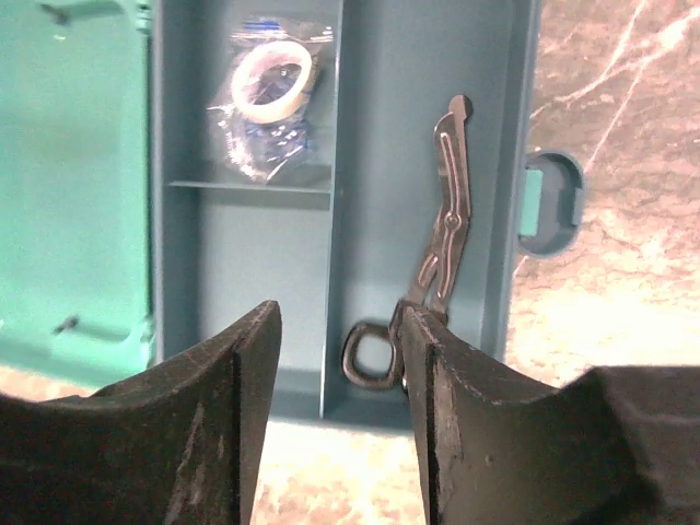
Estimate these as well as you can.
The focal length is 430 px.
**How far into the scene is the bagged tape roll at (275,82), counting from the camera in mm?**
I'd say 184 millimeters.

**what is distance of the spot at (422,422) to the camera
Give it in mm.**
Looks like 102 millimeters.

**The spot at (358,28) — depth in mm?**
About 191 millimeters from the camera.

**Is the spot at (36,313) less than 600 millimeters from the camera? True or false?**
true

**Is it the case that the spot at (32,39) lies farther from the camera than the spot at (156,33)? True or false?**
true

**the depth at the spot at (386,463) in mm?**
The camera is 332 millimeters from the spot at (386,463).

**Compute the depth of the spot at (115,289) in camera coordinates. Give it in mm.**
The spot at (115,289) sits about 237 millimeters away.

**What is the true 3D distance from the spot at (156,33) to the spot at (422,422) in mm?**
Somewhere around 180 millimeters.

